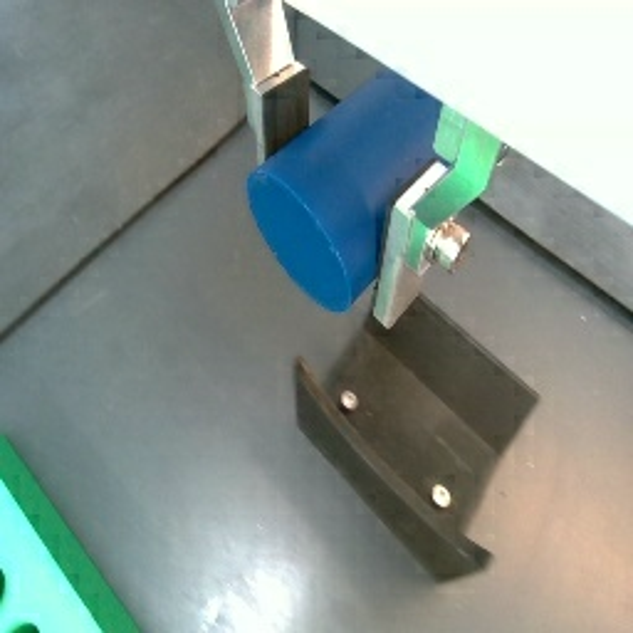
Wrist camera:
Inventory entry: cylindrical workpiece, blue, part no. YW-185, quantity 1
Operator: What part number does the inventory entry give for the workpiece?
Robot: YW-185
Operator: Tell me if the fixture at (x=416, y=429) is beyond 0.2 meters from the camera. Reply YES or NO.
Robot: YES.
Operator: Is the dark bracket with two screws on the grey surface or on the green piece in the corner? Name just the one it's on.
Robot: Surface
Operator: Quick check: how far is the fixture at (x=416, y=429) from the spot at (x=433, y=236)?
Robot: Straight line: 0.183 meters.
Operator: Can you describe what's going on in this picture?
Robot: Metal gripper jaws hold a blue cylinder above a grey surface. Below it is a dark, open-topped bracket with two shiny screws. Part of a green piece with holes shows in the lower left corner.
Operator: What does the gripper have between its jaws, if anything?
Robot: It is holding a blue cylinder.
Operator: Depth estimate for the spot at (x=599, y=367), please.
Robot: 0.295 meters or so.
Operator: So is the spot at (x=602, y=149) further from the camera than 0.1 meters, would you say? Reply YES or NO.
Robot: NO.
